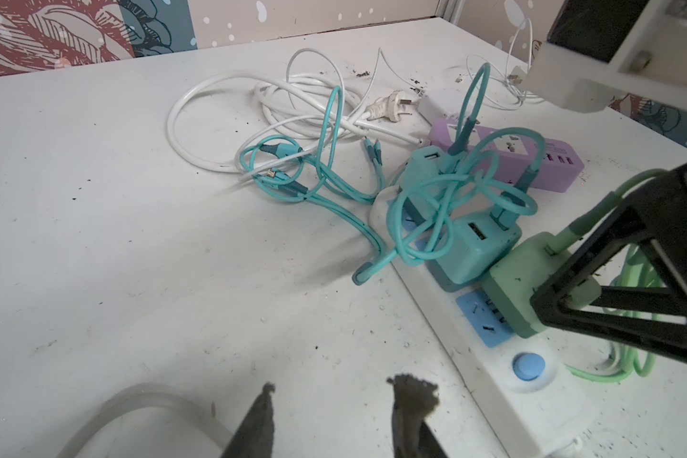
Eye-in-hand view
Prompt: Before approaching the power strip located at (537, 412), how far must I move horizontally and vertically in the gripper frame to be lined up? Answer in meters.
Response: right 0.114 m and down 0.078 m

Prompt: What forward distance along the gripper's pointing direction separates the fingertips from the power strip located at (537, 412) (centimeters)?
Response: 5.0 cm

